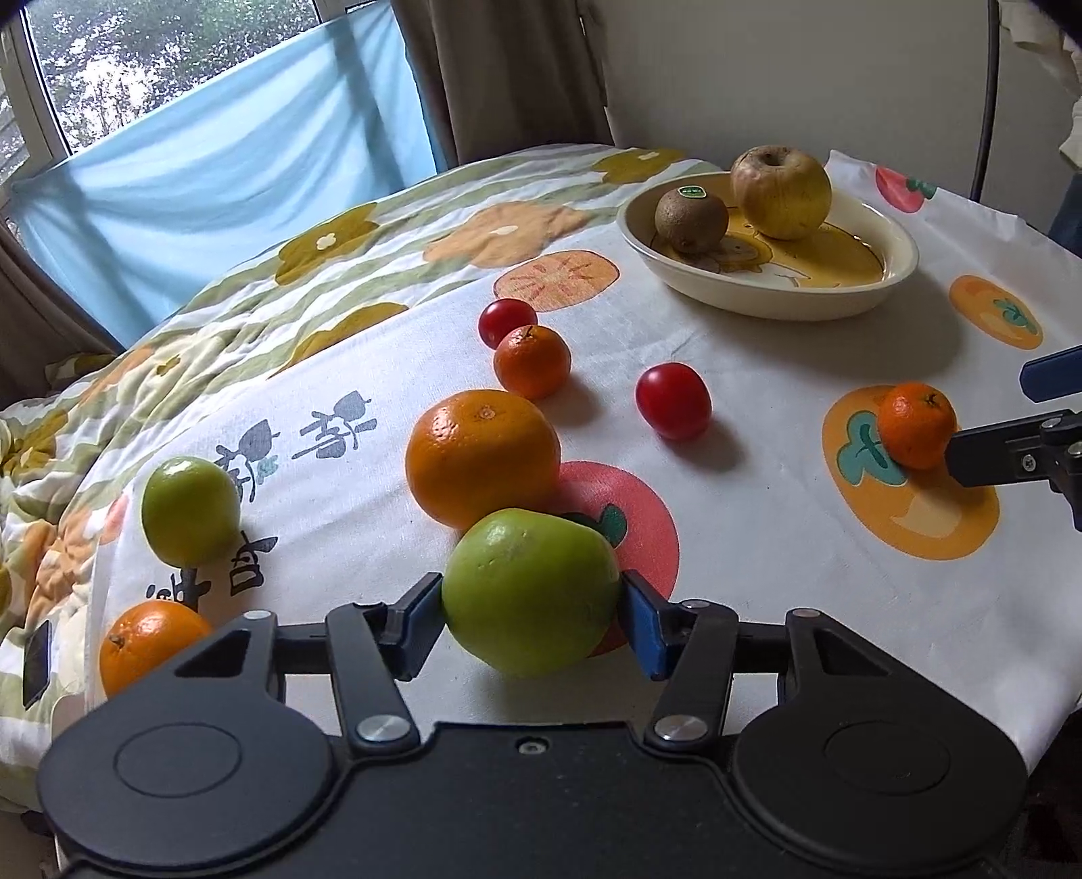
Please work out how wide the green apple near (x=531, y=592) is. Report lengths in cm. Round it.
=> 5 cm
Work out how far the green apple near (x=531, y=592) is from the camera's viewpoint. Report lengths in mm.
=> 121 mm
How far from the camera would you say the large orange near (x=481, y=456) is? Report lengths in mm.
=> 170 mm
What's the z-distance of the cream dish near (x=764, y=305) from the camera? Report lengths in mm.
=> 226 mm
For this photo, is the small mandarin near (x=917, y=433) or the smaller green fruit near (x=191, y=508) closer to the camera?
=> The small mandarin
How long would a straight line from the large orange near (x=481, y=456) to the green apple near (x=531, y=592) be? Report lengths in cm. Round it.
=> 6 cm
